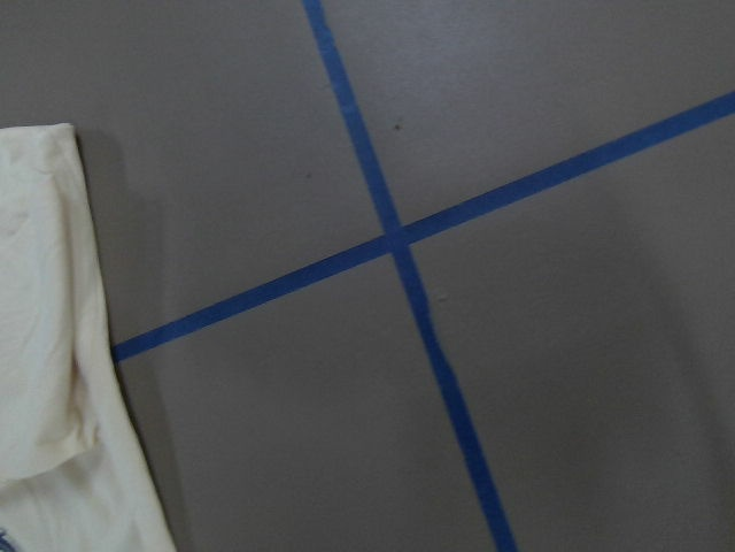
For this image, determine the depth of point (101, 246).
Relative to the camera, point (101, 246) sits at a depth of 0.32 m.
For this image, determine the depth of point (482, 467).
Relative to the camera, point (482, 467) sits at a depth of 0.26 m.
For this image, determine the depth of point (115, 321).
Relative to the camera, point (115, 321) sits at a depth of 0.31 m.
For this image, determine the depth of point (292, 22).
Relative to the camera, point (292, 22) sits at a depth of 0.31 m.
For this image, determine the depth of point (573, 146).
Relative to the camera, point (573, 146) sits at a depth of 0.27 m.
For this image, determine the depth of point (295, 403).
Relative to the camera, point (295, 403) sits at a depth of 0.28 m.
